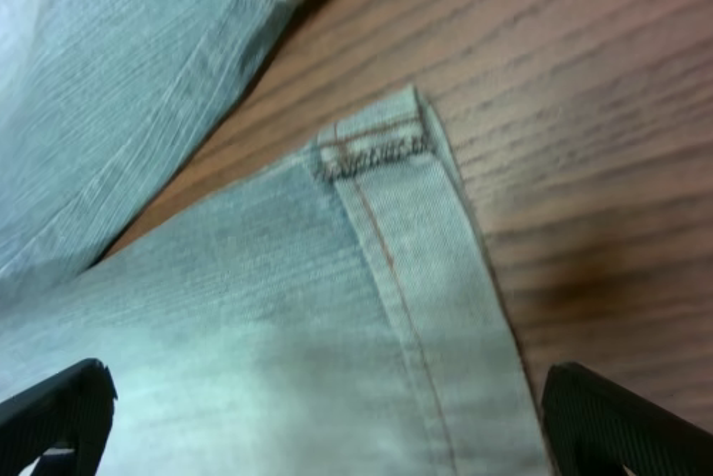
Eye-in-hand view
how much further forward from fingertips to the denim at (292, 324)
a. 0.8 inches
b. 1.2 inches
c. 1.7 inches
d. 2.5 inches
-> d
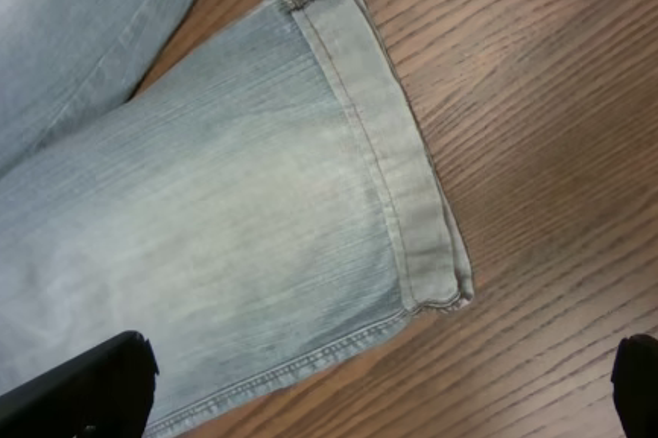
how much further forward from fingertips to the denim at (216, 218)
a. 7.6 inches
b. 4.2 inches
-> a
